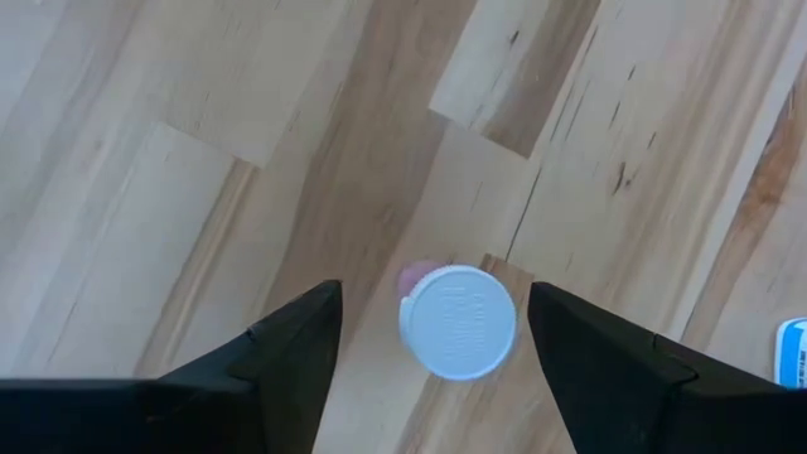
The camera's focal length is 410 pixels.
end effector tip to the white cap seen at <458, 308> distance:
1.4 cm
